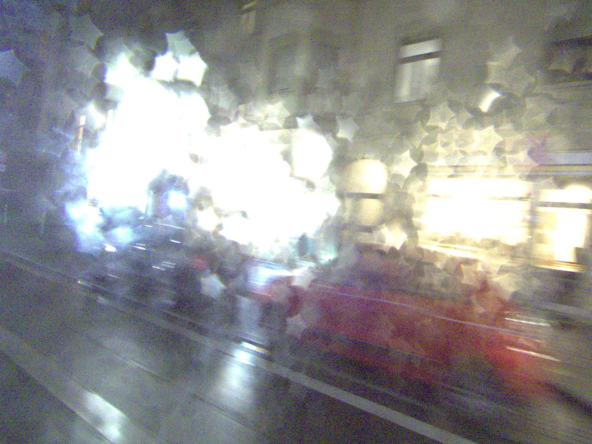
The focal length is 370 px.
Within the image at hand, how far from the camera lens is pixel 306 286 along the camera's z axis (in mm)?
4540

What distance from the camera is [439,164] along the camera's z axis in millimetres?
9777

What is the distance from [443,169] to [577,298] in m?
4.11

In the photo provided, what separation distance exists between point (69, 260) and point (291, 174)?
7105 millimetres

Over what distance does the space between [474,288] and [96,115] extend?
2582 centimetres

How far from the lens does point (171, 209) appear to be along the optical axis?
59.0ft

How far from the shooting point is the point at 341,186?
1177 centimetres

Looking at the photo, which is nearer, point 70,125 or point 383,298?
point 383,298

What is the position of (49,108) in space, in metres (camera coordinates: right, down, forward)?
(-19.33, -8.58, 29.38)

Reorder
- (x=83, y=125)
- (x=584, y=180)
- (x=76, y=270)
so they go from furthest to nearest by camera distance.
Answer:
(x=83, y=125) → (x=76, y=270) → (x=584, y=180)

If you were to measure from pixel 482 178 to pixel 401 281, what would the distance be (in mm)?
5850

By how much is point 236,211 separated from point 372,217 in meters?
5.35

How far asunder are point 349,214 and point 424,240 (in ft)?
9.60

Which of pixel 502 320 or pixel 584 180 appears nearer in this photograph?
pixel 502 320

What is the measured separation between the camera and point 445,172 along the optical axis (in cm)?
962

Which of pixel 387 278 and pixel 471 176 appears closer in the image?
pixel 387 278

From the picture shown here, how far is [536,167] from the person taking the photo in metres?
5.28

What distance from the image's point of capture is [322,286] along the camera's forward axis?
4.40 metres

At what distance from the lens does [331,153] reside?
11.9 meters

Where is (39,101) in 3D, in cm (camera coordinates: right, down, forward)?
(-2005, -907, 2931)

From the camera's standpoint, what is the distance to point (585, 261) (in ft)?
27.4

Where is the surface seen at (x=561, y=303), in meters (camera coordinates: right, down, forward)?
(5.83, 1.73, 7.83)

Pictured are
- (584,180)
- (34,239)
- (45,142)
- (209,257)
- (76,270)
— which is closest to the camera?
(209,257)
